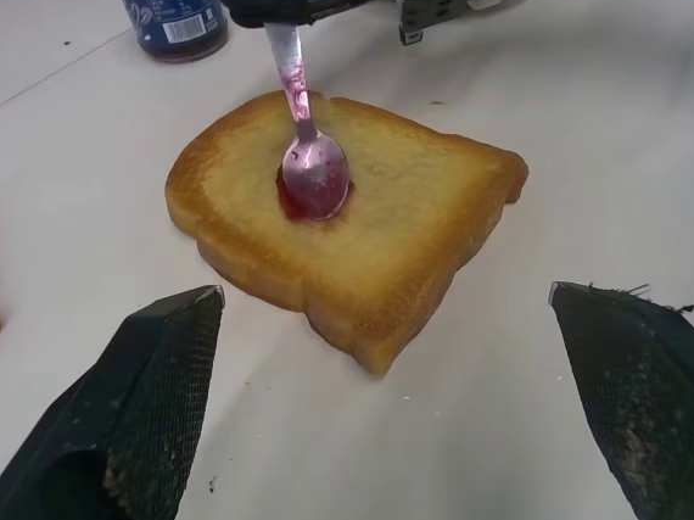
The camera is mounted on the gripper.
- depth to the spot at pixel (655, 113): 248 mm
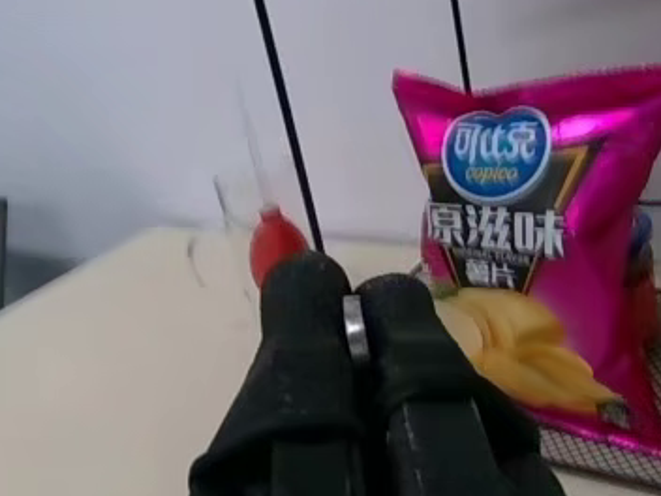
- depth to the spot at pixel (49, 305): 752 mm
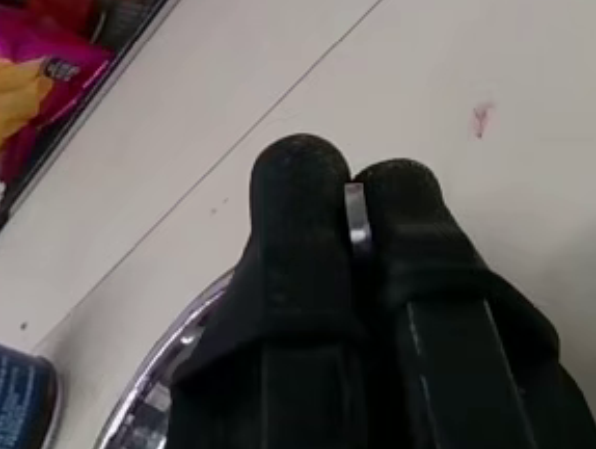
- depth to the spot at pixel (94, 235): 372 mm
